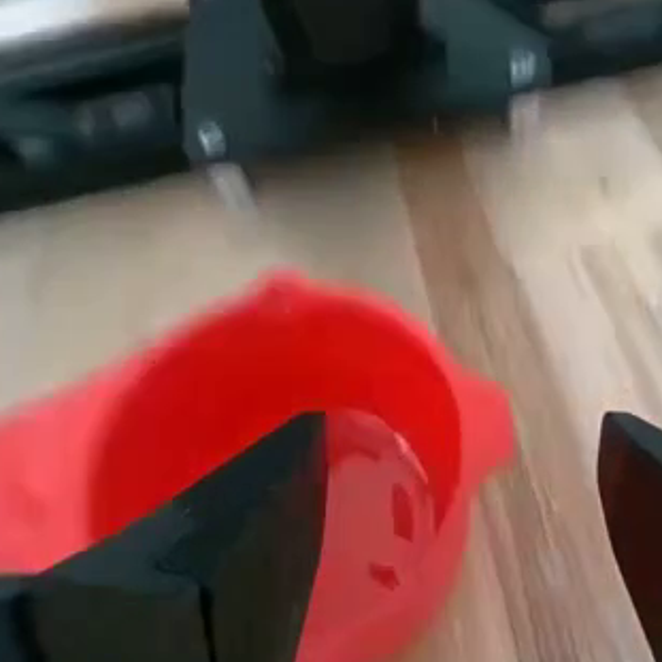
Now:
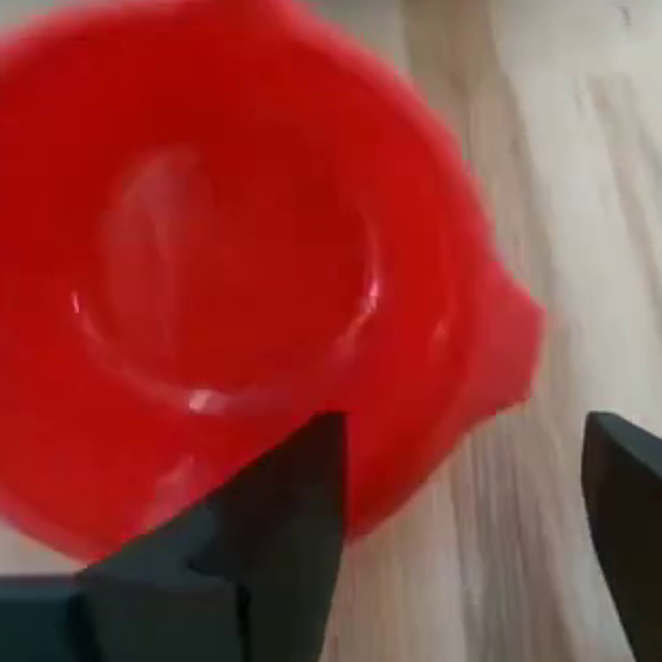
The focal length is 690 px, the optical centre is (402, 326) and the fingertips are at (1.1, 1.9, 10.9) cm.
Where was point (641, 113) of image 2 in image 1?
[631, 272]
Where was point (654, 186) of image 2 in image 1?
[652, 337]
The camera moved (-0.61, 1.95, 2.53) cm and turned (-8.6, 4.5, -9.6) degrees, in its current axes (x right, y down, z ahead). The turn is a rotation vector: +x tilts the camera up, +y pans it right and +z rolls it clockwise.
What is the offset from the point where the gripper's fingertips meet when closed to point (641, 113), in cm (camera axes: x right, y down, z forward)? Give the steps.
Same point in image 1: (631, 272)
Lens distortion: small
With the camera's turn undone = (631, 272) rotated by (8.6, -4.5, 9.6) degrees = (590, 203)
Disparity in y = 203 - 113 = 90 px
Pixels from centre = 203 - 326 = -123 px
Depth = (focal length × move down - pixels from centre × move ahead) / disparity = (690 × 1.95 - (-123) × 2.53) / 90 = (1345.5 - (-311.19)) / 90 = 1656.69 / 90 = 18.4 cm
Right of the camera = (x - centre x) × depth / focal length = (641 - 402) × 18.4 / 690 = 6.4 cm
Down from the camera = (y - centre y) × depth / focal length = (113 - 326) × 18.4 / 690 = -5.7 cm
From the fingertips = (right, down, depth) - fingertips = (6.4, -5.7, 18.4) - (1.1, 1.9, 10.9) = (5.3, -7.6, 7.5) cm
Would closing now pinch that exact spot? no
